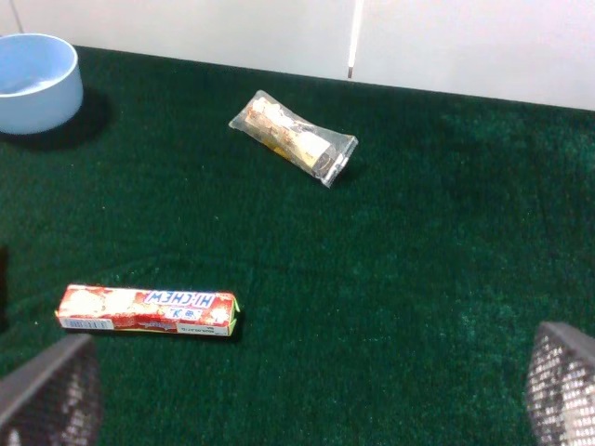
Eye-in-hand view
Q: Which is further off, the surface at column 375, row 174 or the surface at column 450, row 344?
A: The surface at column 375, row 174.
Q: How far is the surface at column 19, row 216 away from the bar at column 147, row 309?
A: 17.0 centimetres.
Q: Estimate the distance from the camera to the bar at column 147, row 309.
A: 41.8 centimetres.
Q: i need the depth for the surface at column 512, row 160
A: 58.3 centimetres.
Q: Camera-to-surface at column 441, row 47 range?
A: 62.2 centimetres.
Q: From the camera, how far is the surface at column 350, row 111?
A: 62.6 centimetres.
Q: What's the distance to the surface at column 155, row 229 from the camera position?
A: 49.6 centimetres.
